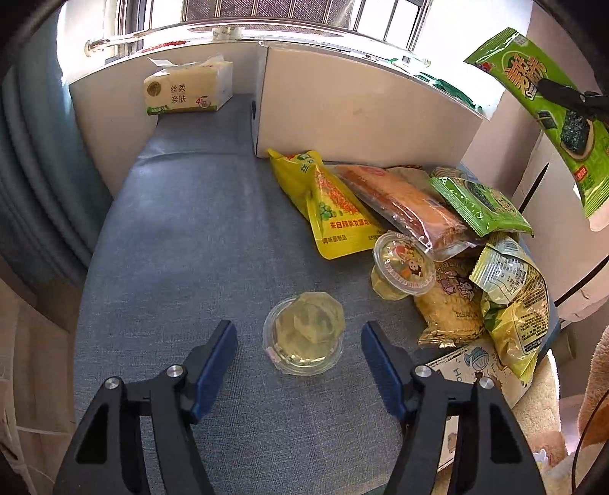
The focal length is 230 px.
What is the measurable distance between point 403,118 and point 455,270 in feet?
0.573

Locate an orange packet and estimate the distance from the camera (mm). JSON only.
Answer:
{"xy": [404, 206], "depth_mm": 158}

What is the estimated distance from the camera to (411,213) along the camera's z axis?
150 millimetres

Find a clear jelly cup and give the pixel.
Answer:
(305, 331)

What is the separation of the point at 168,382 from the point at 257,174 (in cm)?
19.1

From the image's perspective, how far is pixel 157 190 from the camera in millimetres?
177

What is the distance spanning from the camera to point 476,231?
142mm

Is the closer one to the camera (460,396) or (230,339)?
(460,396)

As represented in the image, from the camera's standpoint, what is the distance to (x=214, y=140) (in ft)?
0.778

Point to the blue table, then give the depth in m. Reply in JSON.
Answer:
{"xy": [183, 248], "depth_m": 0.150}

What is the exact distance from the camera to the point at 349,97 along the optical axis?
0.182 metres

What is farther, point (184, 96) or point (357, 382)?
point (184, 96)

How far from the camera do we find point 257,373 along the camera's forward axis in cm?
11.4

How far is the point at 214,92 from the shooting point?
26.5cm

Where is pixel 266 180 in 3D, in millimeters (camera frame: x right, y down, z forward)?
(-31, -76, 204)

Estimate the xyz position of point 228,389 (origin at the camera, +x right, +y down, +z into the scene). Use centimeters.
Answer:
(-3.8, 6.6, 10.6)

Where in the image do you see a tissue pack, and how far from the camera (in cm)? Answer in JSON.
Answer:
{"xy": [187, 90], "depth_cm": 25.1}

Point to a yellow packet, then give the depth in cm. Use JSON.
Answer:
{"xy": [335, 206], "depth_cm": 15.6}

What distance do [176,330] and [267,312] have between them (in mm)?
56

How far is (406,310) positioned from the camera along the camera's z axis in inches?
5.99

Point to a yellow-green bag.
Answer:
(514,301)

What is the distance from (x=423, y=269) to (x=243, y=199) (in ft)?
0.483

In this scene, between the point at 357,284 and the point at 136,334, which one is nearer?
the point at 136,334
